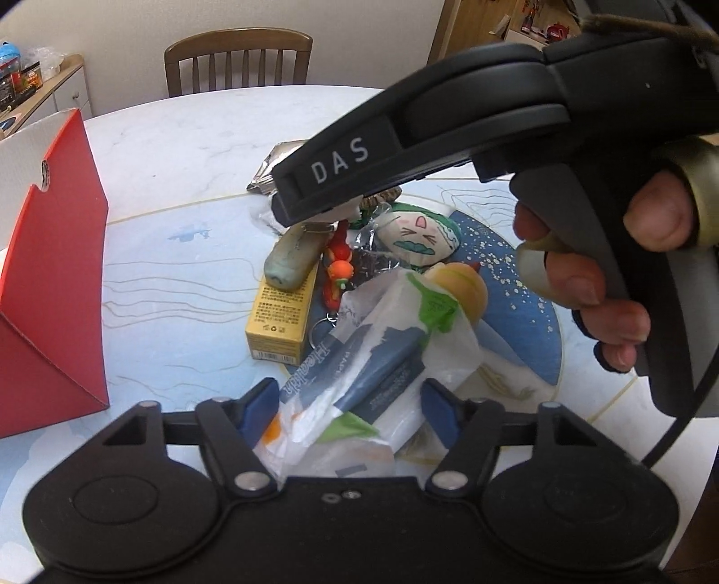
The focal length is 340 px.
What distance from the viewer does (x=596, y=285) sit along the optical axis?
0.302ft

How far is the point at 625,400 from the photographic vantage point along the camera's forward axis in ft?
0.726

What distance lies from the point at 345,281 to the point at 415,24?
1300 millimetres

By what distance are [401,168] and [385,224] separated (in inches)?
6.45

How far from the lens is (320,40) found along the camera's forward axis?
2.916 feet

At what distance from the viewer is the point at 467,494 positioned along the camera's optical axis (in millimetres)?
53

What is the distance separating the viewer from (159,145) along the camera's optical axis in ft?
1.034

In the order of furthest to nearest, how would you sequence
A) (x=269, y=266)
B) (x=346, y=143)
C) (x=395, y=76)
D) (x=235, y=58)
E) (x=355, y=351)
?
1. (x=395, y=76)
2. (x=235, y=58)
3. (x=269, y=266)
4. (x=355, y=351)
5. (x=346, y=143)

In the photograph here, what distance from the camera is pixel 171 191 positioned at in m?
0.271

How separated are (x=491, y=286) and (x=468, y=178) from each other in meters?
0.173

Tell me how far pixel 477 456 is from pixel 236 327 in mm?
174

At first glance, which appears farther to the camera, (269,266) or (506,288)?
(506,288)

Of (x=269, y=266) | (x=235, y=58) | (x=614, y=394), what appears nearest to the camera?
(x=269, y=266)

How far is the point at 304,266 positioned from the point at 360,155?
4.53 inches

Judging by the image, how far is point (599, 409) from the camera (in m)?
0.212

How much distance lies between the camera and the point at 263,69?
33.09 inches

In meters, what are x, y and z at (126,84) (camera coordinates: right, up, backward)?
(-0.743, 0.732, -0.727)

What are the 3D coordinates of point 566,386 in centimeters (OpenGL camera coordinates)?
(16.8, -6.3, -22.0)

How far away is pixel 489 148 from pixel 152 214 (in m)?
0.282

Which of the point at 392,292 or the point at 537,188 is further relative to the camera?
the point at 392,292

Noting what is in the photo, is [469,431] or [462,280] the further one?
[462,280]

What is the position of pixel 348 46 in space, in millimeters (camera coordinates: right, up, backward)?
(-18, 939, -940)

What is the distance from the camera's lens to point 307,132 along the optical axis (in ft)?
1.204
